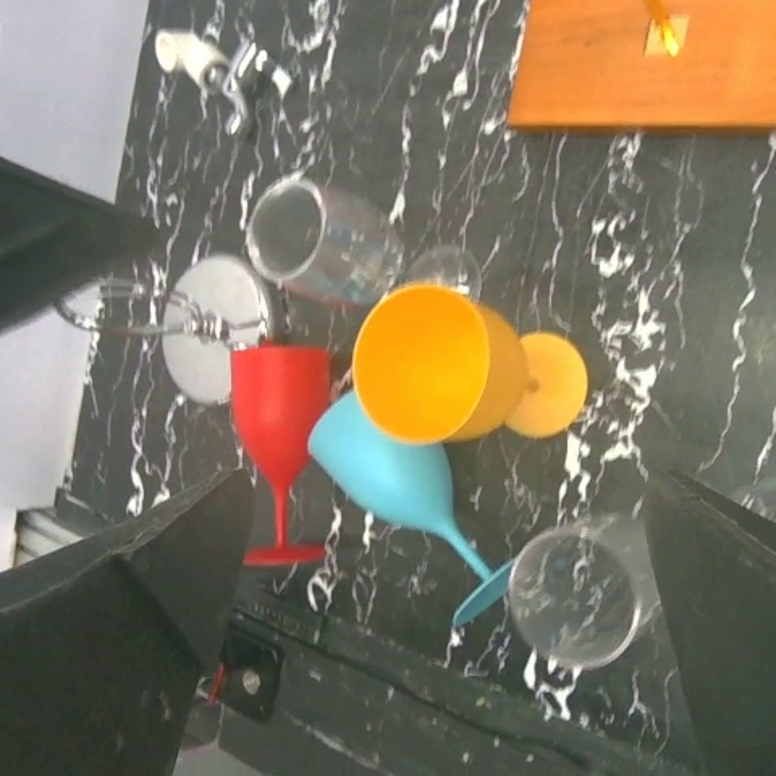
Q: Does the TCP fall short of the wooden block at column 747, row 80 after 57 centimetres along its heading?
1. Yes
2. No
A: 2
Q: how much do we shift the wrist sideways to center the fingers on the wooden block at column 747, row 80
1. 19.3 centimetres left
2. 19.3 centimetres right
A: 2
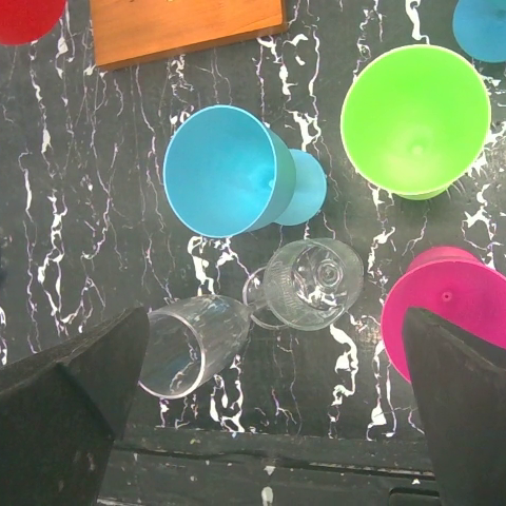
Q: Does the TCP fall short of the wooden block at column 147, row 31 after 30 centimetres along its heading?
1. Yes
2. No
A: 1
Q: how much do we shift the wrist sideways to center the fingers on the wooden block at column 147, row 31
1. 12.5 centimetres right
2. 12.5 centimetres left
A: 2
